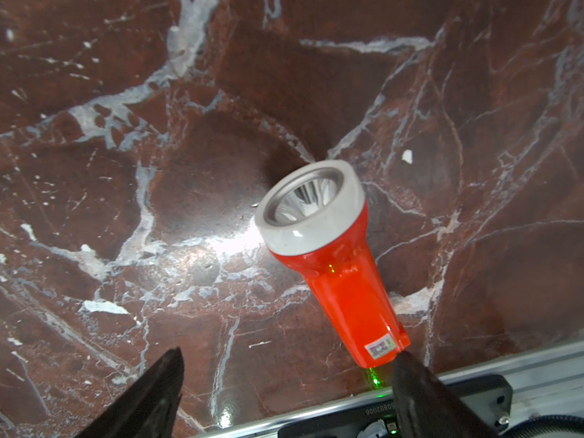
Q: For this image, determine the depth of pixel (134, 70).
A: 0.106m.
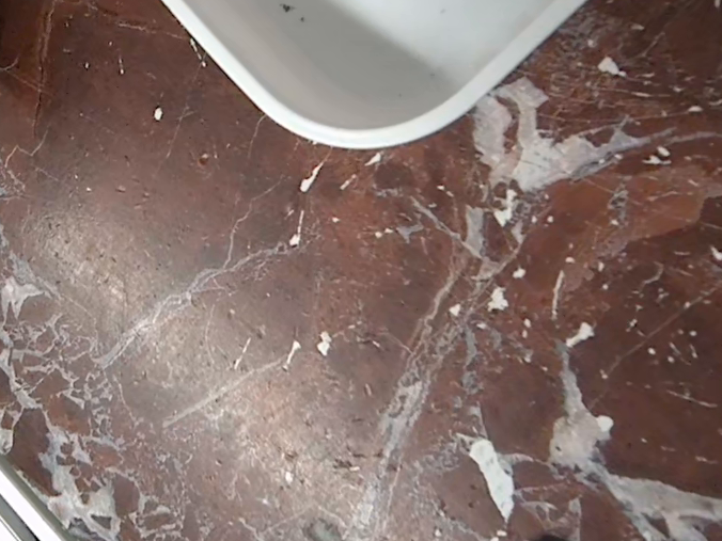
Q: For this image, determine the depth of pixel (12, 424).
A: 0.341m.
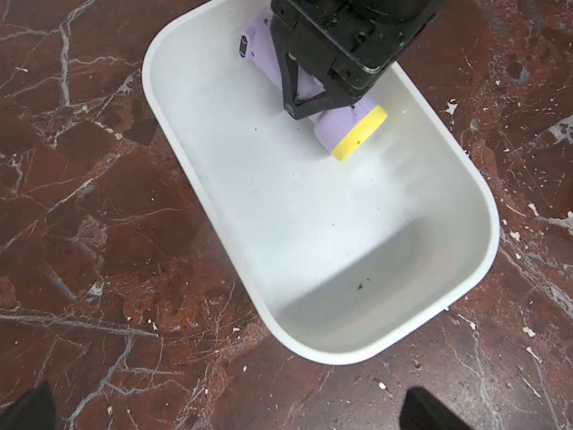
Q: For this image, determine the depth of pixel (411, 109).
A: 0.284m.
